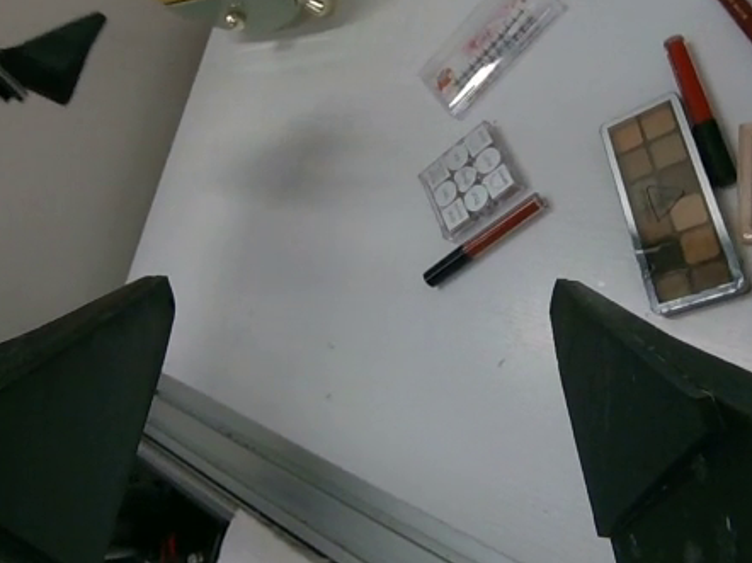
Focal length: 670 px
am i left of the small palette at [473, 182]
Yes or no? yes
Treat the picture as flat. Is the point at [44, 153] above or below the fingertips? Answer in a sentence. The point at [44, 153] appears above the fingertips in the picture.
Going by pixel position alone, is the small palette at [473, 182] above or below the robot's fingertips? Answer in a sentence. In the image, the small palette at [473, 182] is above the robot's fingertips.
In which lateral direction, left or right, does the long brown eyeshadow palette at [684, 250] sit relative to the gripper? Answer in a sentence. Relative to my fingers, the long brown eyeshadow palette at [684, 250] is on my right.
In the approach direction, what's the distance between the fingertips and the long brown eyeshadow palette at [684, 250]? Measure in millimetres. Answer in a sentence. Depth-wise, along the approach, the long brown eyeshadow palette at [684, 250] lies in front of the fingers by 143 mm.
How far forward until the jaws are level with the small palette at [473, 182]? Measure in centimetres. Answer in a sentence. Along the gripper's pointing direction, the small palette at [473, 182] lies ahead of the fingertips by 25.0 cm.
